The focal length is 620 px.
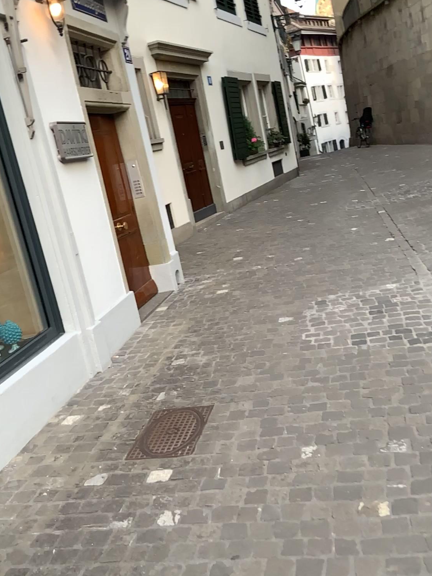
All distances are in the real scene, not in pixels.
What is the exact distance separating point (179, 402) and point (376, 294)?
197 cm

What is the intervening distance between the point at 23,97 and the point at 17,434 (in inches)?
85.6

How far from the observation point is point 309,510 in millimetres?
2391

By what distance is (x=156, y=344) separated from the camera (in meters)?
4.71

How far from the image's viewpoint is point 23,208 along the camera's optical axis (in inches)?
159

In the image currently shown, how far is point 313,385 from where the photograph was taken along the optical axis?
3.48 meters

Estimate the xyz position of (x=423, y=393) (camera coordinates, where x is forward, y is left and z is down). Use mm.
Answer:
(3115, -1033, 526)

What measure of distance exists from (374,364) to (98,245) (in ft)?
7.54

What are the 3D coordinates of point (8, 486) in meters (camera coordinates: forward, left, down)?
(3.02, 1.00, 0.96)

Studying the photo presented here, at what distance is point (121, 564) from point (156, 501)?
0.39m

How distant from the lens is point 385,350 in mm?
3750

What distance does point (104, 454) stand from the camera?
10.3 ft

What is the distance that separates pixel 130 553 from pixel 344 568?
0.79 meters

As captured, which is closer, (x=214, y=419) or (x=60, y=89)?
(x=214, y=419)

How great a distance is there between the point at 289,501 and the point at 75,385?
2.06m

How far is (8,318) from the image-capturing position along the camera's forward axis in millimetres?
4288

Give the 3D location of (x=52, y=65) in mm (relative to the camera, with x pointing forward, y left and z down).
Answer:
(4345, 1174, -1589)

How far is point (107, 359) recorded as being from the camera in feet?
14.8

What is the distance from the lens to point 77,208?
453cm
